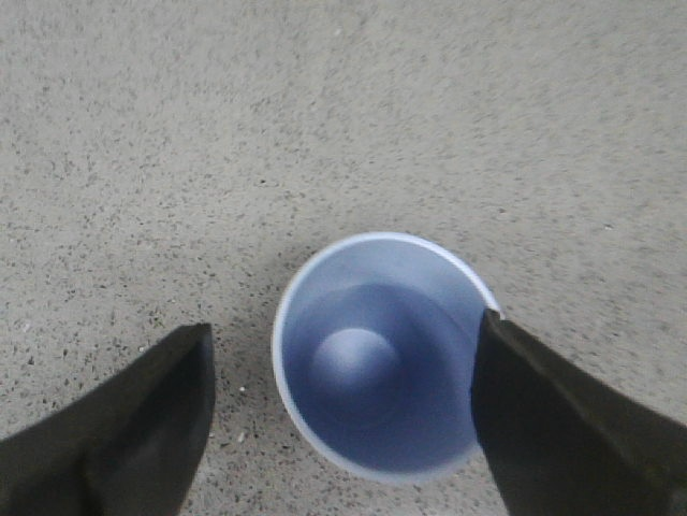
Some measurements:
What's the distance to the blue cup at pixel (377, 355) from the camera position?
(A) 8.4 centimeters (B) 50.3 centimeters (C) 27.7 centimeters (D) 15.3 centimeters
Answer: (C) 27.7 centimeters
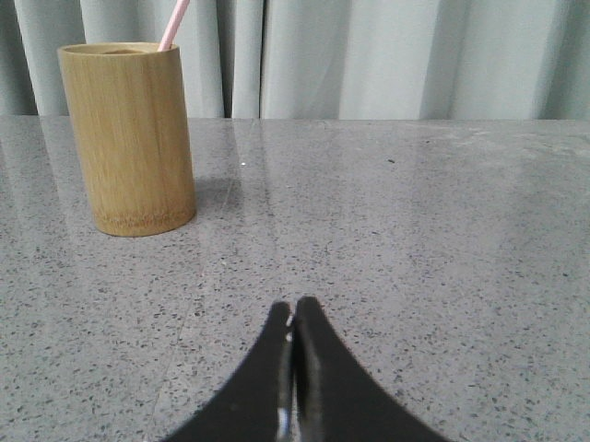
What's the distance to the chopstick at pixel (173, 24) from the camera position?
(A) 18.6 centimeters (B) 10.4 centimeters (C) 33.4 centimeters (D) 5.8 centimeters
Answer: (C) 33.4 centimeters
